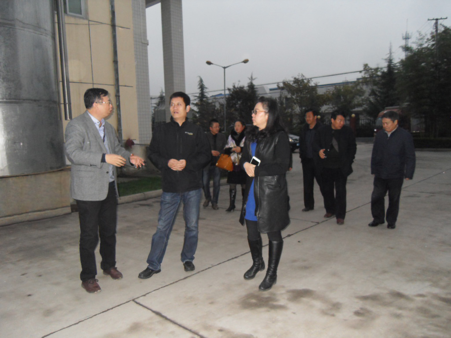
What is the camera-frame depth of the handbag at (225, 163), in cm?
625.0
